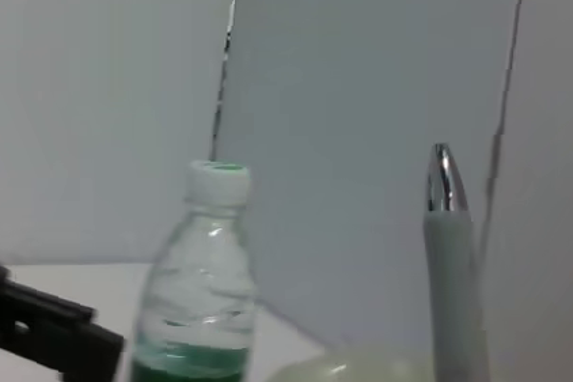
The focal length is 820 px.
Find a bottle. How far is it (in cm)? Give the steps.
Location: (200, 307)
Opposite edges: (150, 275), (254, 287)
Size in pixels = √((254 − 150)² + (287 − 275)²) = 105 px
True size ≈ 5.1 cm
Distance = focal length × true size / size in pixels = 820 × 5.1 / 105 = 39.8 cm
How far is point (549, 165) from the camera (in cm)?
53.2
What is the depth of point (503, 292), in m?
0.55
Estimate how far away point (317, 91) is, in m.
0.75
